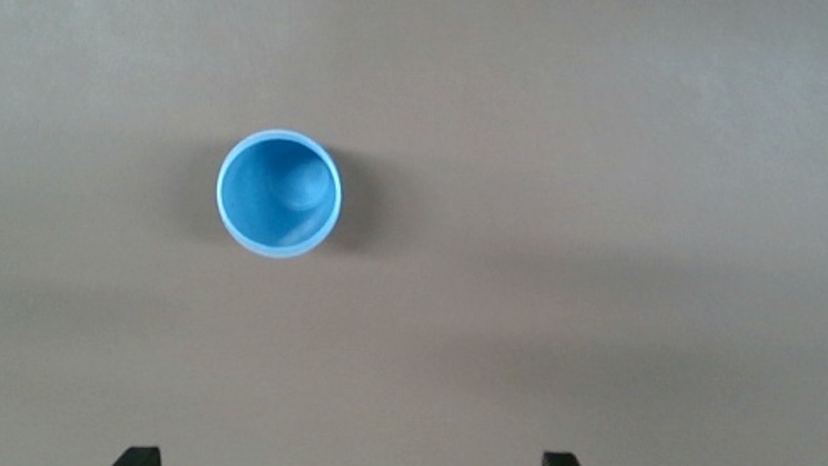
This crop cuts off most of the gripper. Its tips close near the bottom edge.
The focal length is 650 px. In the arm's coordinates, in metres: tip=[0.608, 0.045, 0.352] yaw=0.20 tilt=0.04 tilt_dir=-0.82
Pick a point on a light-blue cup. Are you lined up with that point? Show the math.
Light-blue cup: pixel (279, 181)
Spot straight below the gripper: (373, 239)
Gap right in the image ≈ -0.071 m
Gap up in the image ≈ 0.047 m
Image right, in the arm's axes = (cos(yaw), sin(yaw)) = (cos(0.20), sin(0.20)) = (0.980, 0.199)
Image up, in the arm's axes = (-sin(yaw), cos(yaw)) = (-0.199, 0.980)
Move = gap right * image right + gap up * image up = -0.071 * (0.980, 0.199) + 0.047 * (-0.199, 0.980) = (-0.079, 0.032) m
Target = tip + move = (0.608, 0.045) + (-0.079, 0.032) = (0.529, 0.077) m
Length of the move = sqrt((-0.079)^2 + 0.032^2) = 0.085 m
Lined up (within 0.02 m)? 0.085 >= 0.02, so no
